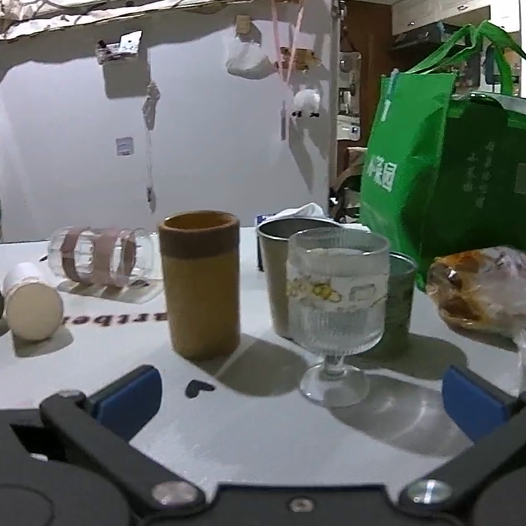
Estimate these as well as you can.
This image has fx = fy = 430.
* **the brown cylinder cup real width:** 0.067 meters
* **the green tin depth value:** 0.372 meters
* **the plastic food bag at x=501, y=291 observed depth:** 0.409 meters
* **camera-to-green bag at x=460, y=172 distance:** 0.487 meters
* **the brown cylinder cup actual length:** 0.139 meters
